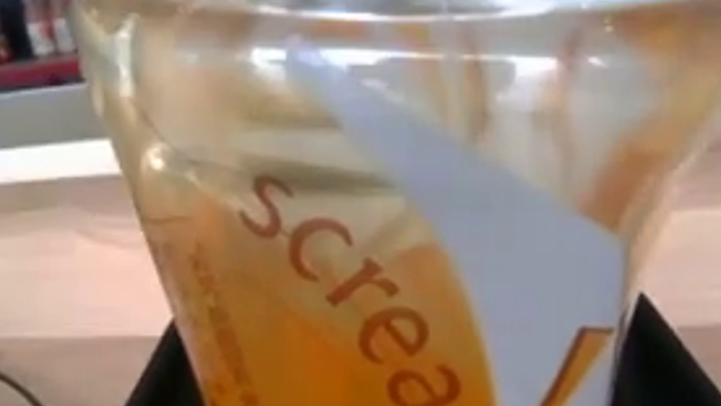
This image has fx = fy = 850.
Judging from the image, how far is the spot at column 272, row 376 from the spot at column 139, row 277?
1: 0.26 meters
2: 0.51 meters
3: 0.13 meters
4: 1.01 meters
2

Judging from the image, how far is the spot at column 704, row 180 from the spot at column 105, row 227?
1: 0.36 meters
2: 0.58 meters
3: 0.91 meters
1

Judging from the image, how far is the spot at column 714, row 222 from the spot at column 305, row 386?
1: 0.42 meters
2: 0.72 meters
3: 1.23 meters
1

Camera distance of the spot at column 68, row 102?
1: 0.53 meters
2: 0.17 meters
3: 0.30 meters
1

Checking: how far is the spot at column 704, row 180 from my camera right now?
1: 0.46 meters
2: 0.26 meters
1

Which is farther away in this picture, the spot at column 139, row 277 or the spot at column 272, row 376?
1: the spot at column 139, row 277
2: the spot at column 272, row 376
1

Work out how much farther the spot at column 714, row 222 lies from the camera than the spot at column 305, row 386 does.
1: 0.54 meters
2: 0.38 meters
3: 0.27 meters
4: 0.76 meters
2

